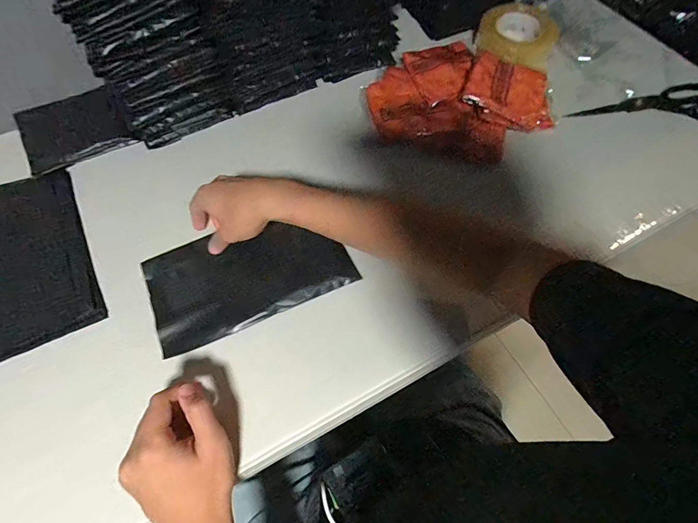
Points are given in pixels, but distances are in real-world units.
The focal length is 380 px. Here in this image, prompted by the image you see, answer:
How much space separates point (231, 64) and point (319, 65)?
5.70 inches

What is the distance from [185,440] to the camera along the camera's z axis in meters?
0.328

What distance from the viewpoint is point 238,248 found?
487 mm

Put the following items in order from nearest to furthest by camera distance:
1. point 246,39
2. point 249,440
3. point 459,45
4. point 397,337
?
point 249,440
point 397,337
point 246,39
point 459,45

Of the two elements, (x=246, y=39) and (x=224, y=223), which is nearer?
(x=224, y=223)

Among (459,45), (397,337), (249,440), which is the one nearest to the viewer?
(249,440)

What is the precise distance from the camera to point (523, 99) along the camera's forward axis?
0.566 metres

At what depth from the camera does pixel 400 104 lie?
1.938 ft

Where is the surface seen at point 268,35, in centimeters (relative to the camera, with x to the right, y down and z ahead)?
(-11.2, -31.3, 52.3)

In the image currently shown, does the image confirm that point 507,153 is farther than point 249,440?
Yes

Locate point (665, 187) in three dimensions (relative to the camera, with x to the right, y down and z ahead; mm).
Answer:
(606, -142, 721)

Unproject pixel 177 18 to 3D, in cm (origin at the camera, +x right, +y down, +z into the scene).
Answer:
(-20.8, -29.5, 45.6)

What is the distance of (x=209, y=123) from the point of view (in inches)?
23.02

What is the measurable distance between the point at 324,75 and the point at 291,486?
0.626 m

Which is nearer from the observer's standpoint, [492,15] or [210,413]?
[210,413]

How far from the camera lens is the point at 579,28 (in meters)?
0.663

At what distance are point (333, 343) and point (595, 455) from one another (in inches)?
10.54

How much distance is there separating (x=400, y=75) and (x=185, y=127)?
0.364 metres

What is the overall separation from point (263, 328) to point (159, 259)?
0.164 meters

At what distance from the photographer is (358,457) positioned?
452 millimetres

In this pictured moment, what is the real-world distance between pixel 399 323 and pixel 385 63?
0.465 metres

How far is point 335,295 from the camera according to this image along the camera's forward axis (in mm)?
459

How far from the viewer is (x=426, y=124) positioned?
576 mm
